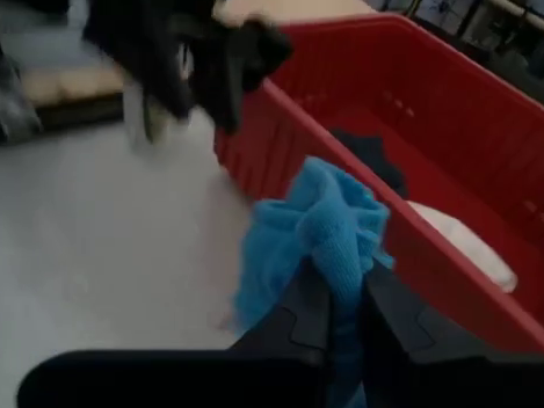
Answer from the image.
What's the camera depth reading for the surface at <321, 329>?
62 millimetres from the camera.
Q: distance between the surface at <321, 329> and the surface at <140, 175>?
It's about 606 millimetres.
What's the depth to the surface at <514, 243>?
It's about 652 millimetres away.
